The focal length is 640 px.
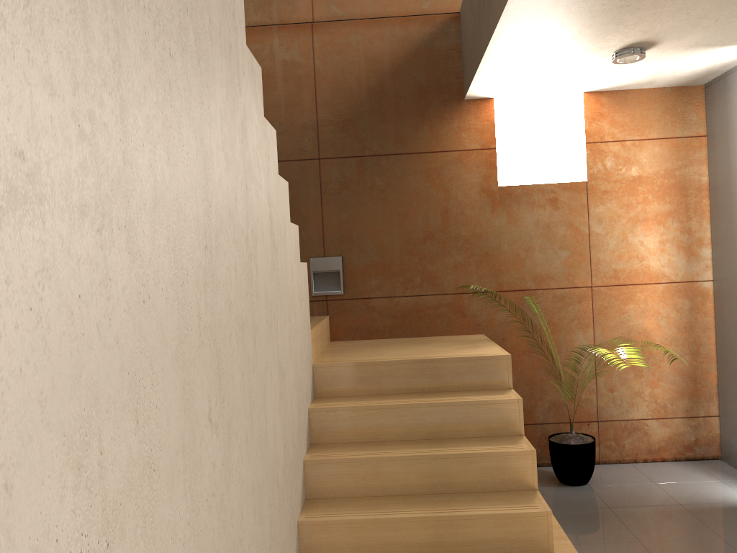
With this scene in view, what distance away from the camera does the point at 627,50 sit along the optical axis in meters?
3.44

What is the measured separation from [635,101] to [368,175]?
186 cm

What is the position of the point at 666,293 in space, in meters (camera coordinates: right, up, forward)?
(2.01, -0.11, 4.31)

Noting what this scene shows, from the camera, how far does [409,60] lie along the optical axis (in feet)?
14.3

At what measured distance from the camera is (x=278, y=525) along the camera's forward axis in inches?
88.7

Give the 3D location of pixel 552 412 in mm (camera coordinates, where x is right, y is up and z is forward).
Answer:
(1253, -925, 4351)

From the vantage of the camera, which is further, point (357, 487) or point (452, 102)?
point (452, 102)

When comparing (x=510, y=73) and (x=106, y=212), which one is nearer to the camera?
(x=106, y=212)

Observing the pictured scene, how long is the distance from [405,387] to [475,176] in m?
1.68

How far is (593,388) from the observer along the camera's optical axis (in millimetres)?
4336

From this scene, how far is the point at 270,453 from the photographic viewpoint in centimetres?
217

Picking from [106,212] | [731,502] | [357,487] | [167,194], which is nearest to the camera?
[106,212]

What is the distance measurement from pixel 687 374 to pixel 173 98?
4.06 m

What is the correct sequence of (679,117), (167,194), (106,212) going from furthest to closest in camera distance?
1. (679,117)
2. (167,194)
3. (106,212)

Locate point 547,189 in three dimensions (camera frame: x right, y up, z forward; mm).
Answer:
(1212, 588, 4326)

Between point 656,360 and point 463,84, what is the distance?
2.28 metres

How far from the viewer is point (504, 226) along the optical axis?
434 centimetres

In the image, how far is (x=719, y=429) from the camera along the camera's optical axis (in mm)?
4311

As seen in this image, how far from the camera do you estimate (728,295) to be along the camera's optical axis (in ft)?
13.5

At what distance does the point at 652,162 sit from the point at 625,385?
4.98 feet

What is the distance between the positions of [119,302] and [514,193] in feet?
11.9

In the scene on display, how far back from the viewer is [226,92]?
1.82 meters

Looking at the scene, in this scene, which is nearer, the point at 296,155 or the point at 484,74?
the point at 484,74
